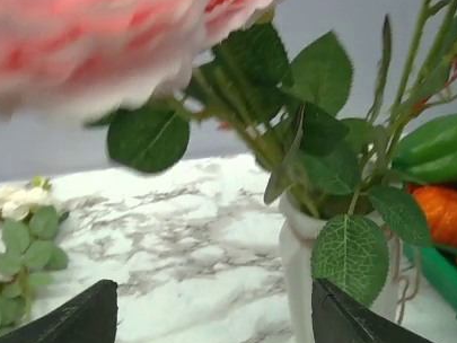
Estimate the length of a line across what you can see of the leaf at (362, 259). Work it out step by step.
Actual size ≈ 3.9 cm
Endpoints: (318, 235), (387, 273)
Size in pixels = √((387 - 318)² + (273 - 235)²) = 79 px
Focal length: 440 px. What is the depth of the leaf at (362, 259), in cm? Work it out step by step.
Depth = focal length · actual size / size in pixels = 440 · 3.9 / 79 = 21.7 cm
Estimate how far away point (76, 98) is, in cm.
9.8
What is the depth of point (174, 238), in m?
0.589
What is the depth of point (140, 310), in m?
0.523
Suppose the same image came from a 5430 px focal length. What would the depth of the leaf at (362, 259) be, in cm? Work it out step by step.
Depth = focal length · actual size / size in pixels = 5430 · 3.9 / 79 = 268.1 cm
